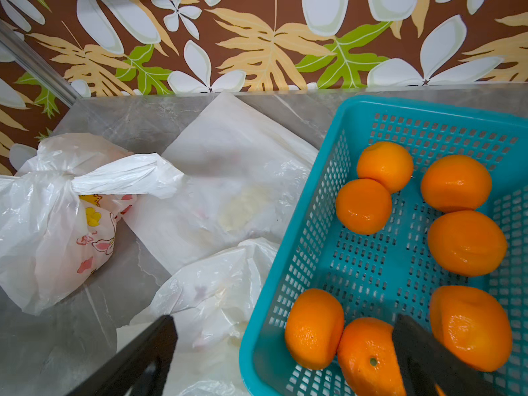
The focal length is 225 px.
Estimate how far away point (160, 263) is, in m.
0.375
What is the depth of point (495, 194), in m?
0.308
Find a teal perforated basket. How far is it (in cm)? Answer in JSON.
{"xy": [450, 111], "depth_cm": 28.0}
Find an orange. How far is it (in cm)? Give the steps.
Pixel: (466, 242)
Opposite edges: (457, 273), (477, 211)
Size in pixels = sqrt((477 - 457)**2 + (273 - 211)**2) = 65 px
True size ~ 7.3 cm
Distance from the camera = focal length * true size / size in pixels = 225 * 7.3 / 65 = 25.3 cm
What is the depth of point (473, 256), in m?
0.253
